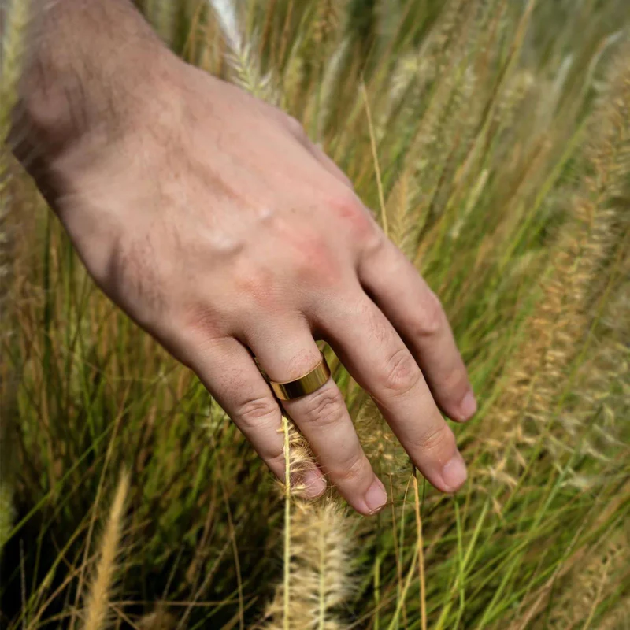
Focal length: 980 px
Q1. how big is the gold ring seen at (x=302, y=383) lengthwise
A1. 0.8 inches

